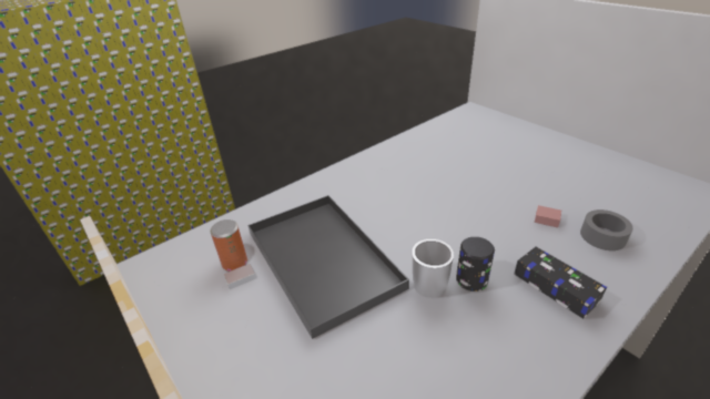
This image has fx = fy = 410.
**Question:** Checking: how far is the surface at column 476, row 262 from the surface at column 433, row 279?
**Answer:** 10.0 centimetres

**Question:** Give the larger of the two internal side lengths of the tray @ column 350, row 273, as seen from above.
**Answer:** 39.4 centimetres

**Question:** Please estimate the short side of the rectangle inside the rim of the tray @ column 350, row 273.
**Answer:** 24.5 centimetres

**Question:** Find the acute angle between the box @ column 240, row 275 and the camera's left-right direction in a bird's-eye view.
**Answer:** 29°

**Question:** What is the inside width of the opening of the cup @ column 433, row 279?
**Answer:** 8.1 centimetres

